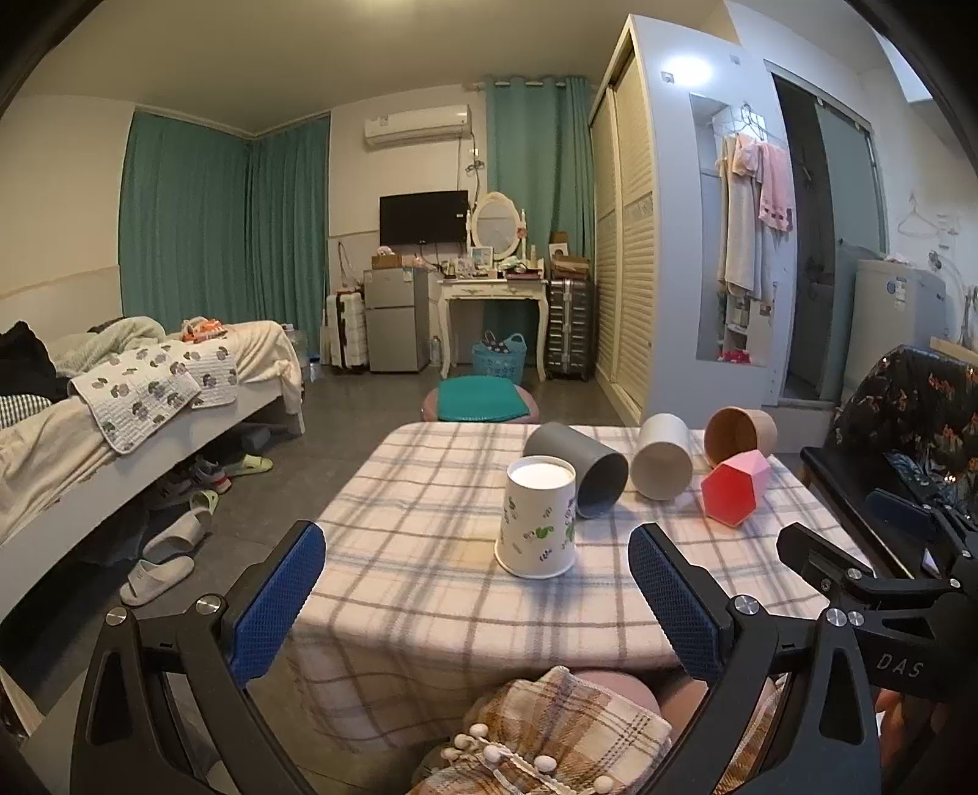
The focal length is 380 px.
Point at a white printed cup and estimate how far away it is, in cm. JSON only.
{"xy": [535, 545], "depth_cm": 27.5}
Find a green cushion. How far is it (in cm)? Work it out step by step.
Pixel: (470, 399)
Edge pixels: (437, 398), (521, 398)
Size in pixels = 521 - 437 = 84 px
Real size ≈ 18.7 cm
Depth = focal length · real size / size in pixels = 380 · 18.7 / 84 = 84.6 cm
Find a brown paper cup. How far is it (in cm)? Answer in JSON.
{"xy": [735, 428], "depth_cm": 42.4}
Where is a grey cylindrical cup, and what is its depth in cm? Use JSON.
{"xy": [562, 443], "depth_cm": 37.5}
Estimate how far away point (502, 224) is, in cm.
261.8
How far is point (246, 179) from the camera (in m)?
2.69
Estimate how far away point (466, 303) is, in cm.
277.4
